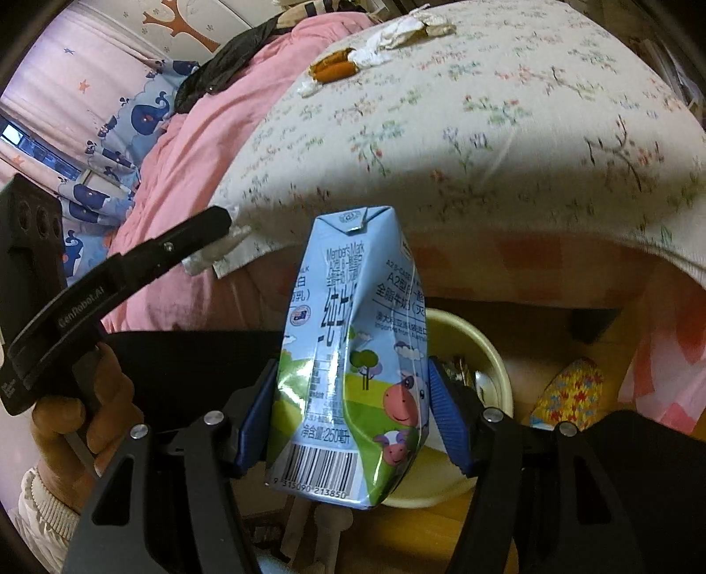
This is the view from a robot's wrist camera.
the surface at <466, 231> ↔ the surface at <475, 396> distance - 134 millimetres.
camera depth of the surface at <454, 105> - 130 millimetres.
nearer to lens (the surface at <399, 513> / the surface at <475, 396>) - The surface at <475, 396>.
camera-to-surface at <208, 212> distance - 124 millimetres.
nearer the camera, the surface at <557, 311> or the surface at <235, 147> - The surface at <235, 147>.
